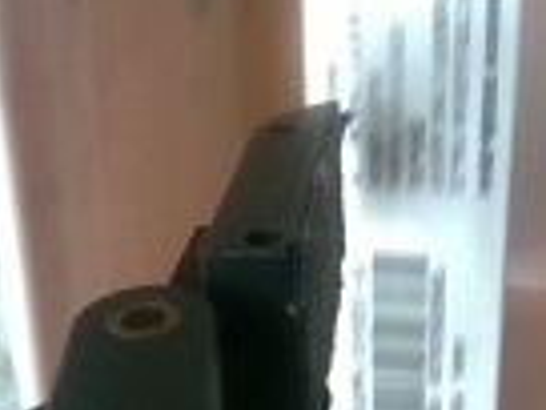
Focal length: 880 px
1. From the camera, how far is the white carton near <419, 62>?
That's 123 mm.
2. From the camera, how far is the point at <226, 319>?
That's 78 mm.
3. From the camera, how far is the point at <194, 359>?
That's 68 mm.
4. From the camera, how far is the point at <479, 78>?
That's 122 mm.
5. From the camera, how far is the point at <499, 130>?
That's 124 mm.
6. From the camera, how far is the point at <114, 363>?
That's 68 mm.
